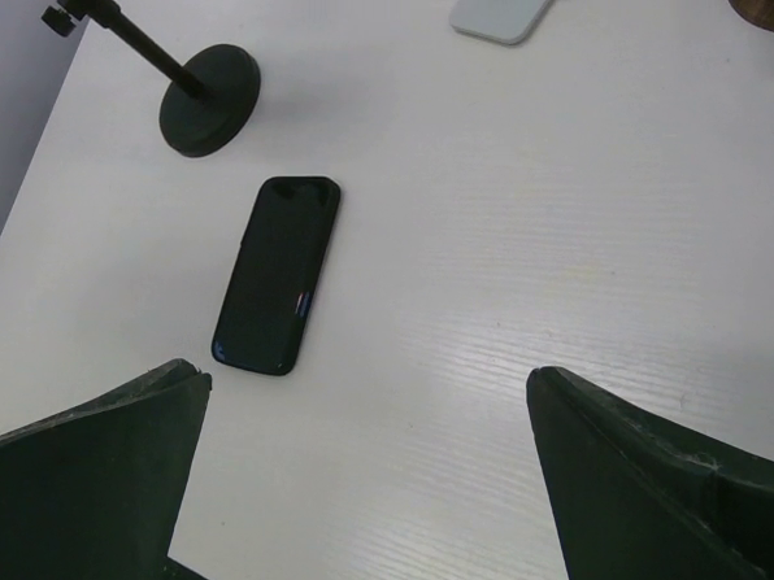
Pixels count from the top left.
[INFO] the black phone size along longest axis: 6.0 inches.
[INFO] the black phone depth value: 16.3 inches.
